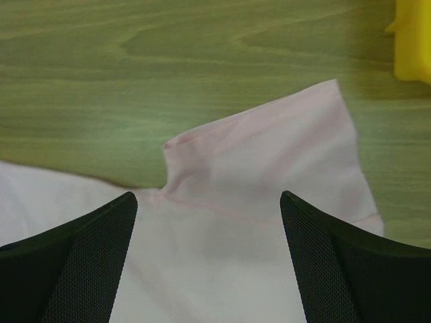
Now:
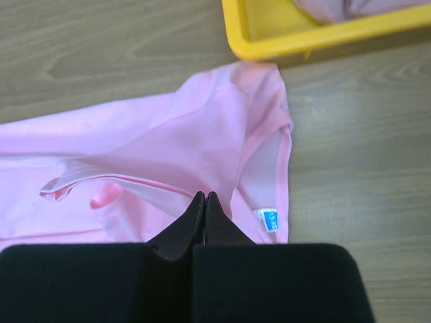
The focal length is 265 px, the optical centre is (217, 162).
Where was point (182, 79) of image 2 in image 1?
[299, 82]
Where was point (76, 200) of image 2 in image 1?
hidden
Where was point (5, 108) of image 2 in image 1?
[52, 82]
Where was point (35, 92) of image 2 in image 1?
[98, 68]
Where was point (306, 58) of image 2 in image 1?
out of view
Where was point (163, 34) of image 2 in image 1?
[285, 24]
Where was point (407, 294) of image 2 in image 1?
out of view
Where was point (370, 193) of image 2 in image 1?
out of view
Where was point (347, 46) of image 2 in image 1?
out of view
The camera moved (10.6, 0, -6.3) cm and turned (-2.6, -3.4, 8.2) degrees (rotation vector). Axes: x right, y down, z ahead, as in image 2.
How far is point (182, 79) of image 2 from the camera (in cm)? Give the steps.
Match in image 1: (299, 82)
Lens distortion: small
Corrected for the turn = (299, 82) rotated by (2.6, 3.4, -8.2) degrees = (304, 55)
Parallax in x = 304 - 182 = 122 px
Pixels from centre = 304 - 217 = 87 px
Depth = (focal length × move right - pixels from centre × move ahead) / parallax = (265 × 10.6 - 87 × (-6.3)) / 122 = (2809 - (-548.1)) / 122 = 3357.1 / 122 = 27.5 cm
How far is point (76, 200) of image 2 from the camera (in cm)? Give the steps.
Match in image 1: hidden, so can't triangulate
Estimated depth ≈ 31.5 cm
